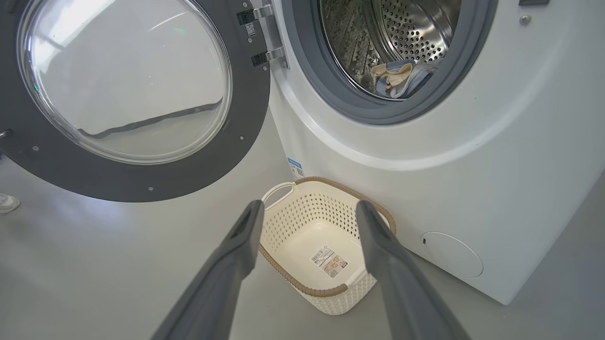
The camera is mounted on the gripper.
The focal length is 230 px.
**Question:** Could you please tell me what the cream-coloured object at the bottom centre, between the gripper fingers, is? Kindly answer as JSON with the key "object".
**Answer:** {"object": "basket"}

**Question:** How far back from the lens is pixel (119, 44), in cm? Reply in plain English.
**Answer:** The camera is 33.0 cm from pixel (119, 44).

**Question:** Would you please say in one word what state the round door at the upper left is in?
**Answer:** Open

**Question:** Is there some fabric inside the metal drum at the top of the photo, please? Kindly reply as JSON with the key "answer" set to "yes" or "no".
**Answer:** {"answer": "yes"}

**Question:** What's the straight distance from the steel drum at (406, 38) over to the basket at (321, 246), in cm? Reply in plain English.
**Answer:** It's about 55.9 cm.

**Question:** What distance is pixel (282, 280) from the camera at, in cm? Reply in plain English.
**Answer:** 50.5 cm from the camera.

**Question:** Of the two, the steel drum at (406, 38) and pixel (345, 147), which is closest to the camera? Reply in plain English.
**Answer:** Going with pixel (345, 147).

